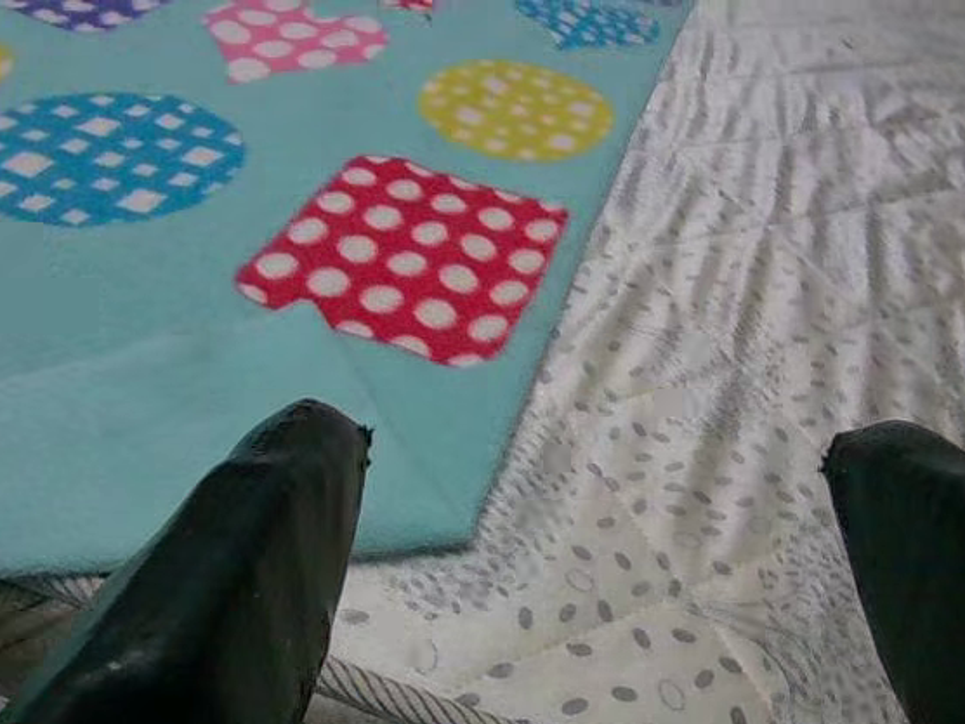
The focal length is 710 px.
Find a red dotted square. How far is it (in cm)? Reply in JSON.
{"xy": [426, 261], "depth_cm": 36.0}
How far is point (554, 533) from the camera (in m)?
0.272
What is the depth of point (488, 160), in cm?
42.8
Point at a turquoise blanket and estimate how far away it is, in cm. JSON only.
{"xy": [262, 204], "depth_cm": 37.0}
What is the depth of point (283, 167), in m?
0.393
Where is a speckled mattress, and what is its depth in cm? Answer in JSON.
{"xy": [846, 238], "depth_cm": 44.3}
